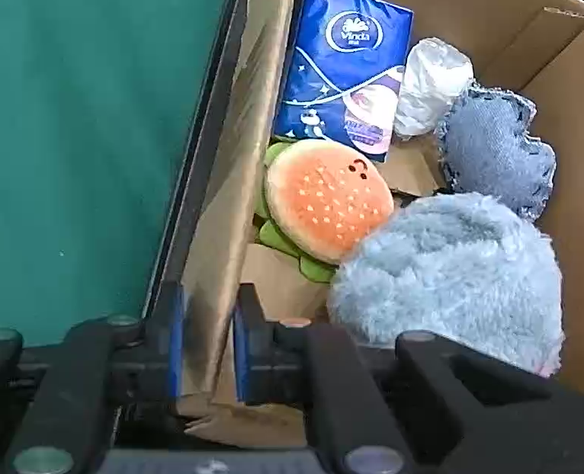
Looking through the camera, pixel (579,366) is about 18.6 centimetres away.
Looking through the camera, pixel (325,20) is about 21.3 centimetres away.
Looking through the camera, pixel (320,252) is about 20.9 centimetres away.
Looking through the camera, pixel (383,123) is about 22.4 centimetres away.
Looking through the camera, pixel (153,17) is about 25.8 centimetres away.
Looking through the camera, pixel (488,132) is about 22.1 centimetres away.
The distance between the lens and pixel (88,389) is 7.6 centimetres.
From pixel (488,132) to pixel (320,252) it is 8.5 centimetres.
